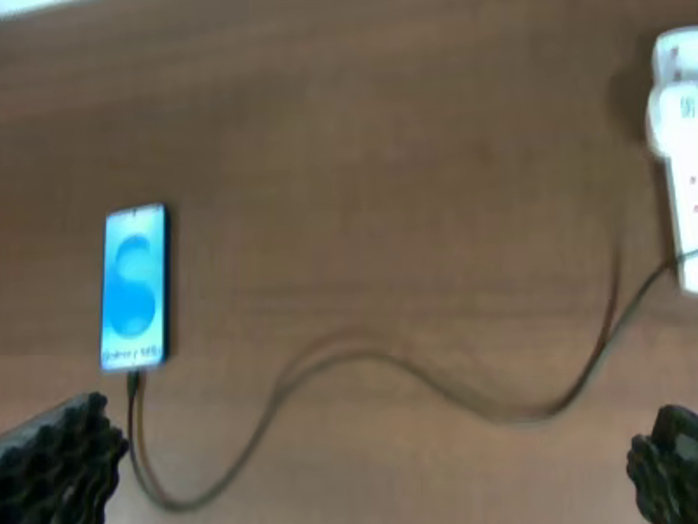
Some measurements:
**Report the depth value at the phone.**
56.0 centimeters.

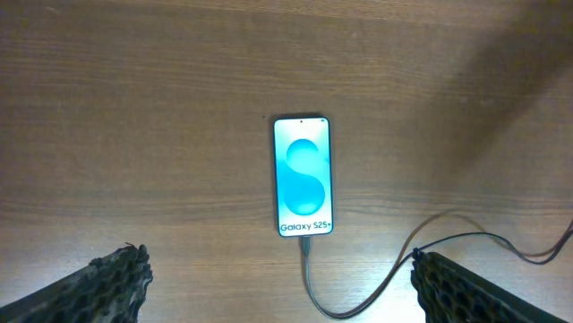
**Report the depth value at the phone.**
38.9 centimeters.

